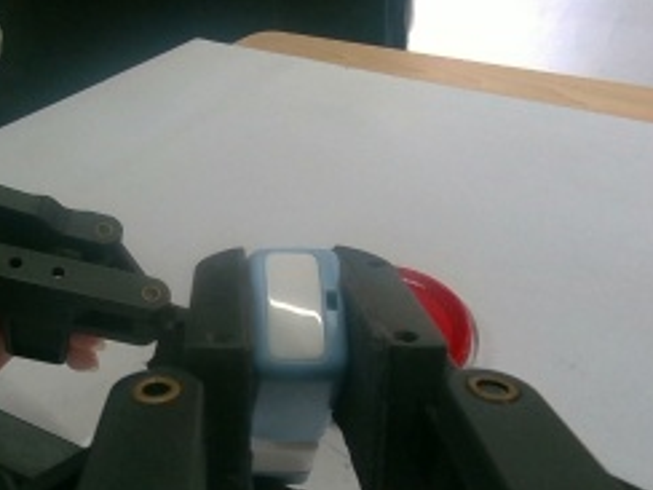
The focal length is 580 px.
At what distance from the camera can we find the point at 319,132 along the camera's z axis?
1.365ft

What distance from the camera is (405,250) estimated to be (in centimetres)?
30.4

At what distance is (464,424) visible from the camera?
6.6 cm

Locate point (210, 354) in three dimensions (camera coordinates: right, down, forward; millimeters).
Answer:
(-15, 14, 71)

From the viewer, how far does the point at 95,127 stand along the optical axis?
0.46m

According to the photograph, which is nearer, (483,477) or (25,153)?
(483,477)

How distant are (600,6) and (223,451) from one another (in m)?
1.73

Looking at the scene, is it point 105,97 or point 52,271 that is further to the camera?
point 105,97

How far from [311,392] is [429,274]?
0.21m

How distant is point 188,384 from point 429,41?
188.6cm

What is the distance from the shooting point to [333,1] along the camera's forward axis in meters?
1.46

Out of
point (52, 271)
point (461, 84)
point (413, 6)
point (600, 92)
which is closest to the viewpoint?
point (52, 271)

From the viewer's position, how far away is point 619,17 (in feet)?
5.07

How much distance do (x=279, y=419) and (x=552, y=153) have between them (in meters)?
0.32

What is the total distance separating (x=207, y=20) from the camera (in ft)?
4.63

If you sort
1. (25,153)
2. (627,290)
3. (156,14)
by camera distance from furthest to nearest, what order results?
(156,14) → (25,153) → (627,290)

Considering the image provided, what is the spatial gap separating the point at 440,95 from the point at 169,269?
252 mm

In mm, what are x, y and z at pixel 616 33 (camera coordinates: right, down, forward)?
(702, -519, 1569)

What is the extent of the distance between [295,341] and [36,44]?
1.27 metres

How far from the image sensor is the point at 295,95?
470mm

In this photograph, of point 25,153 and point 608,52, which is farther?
point 608,52

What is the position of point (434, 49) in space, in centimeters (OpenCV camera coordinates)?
(31.3, -58.1, 182.1)

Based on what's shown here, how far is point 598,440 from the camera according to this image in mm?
213
